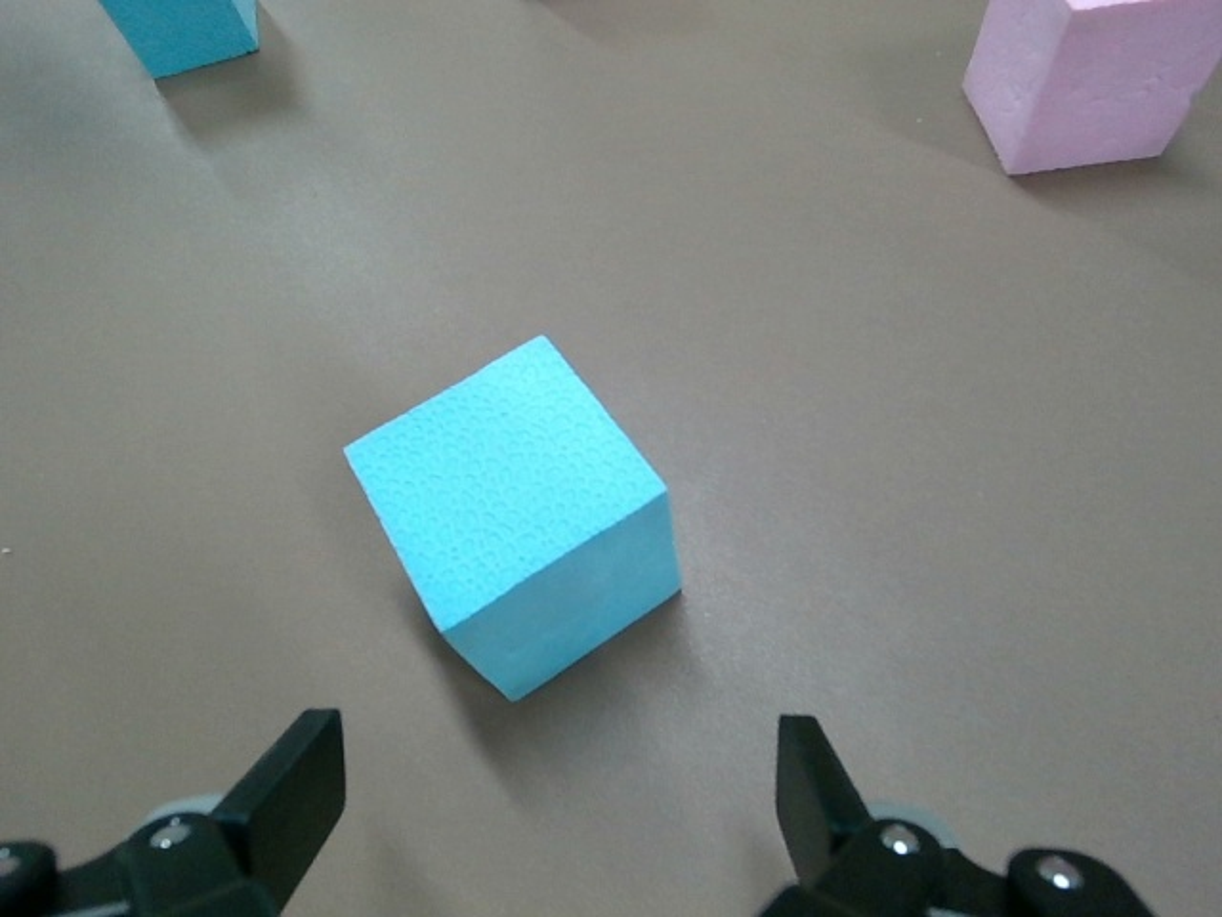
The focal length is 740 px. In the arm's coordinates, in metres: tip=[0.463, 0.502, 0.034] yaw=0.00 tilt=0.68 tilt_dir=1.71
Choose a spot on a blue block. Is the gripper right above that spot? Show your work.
Blue block: at (176, 37)
Where the gripper would land: (592, 762)
Gap right in the picture ≈ -0.216 m
Gap up in the picture ≈ 0.361 m
Picture right, in the arm's axes = (cos(yaw), sin(yaw)) = (cos(0.00), sin(0.00)) = (1.000, 0.000)
Picture up, in the arm's axes = (-sin(yaw), cos(yaw)) = (0.000, 1.000)
Move = gap right * picture right + gap up * picture up = -0.216 * (1.000, 0.000) + 0.361 * (0.000, 1.000) = (-0.216, 0.361) m
New position = tip + move = (0.463, 0.502) + (-0.216, 0.361) = (0.247, 0.863) m
Length of the move = sqrt((-0.216)^2 + 0.361^2) = 0.421 m
Lined up (within 0.02 m)? 0.421 >= 0.02, so no
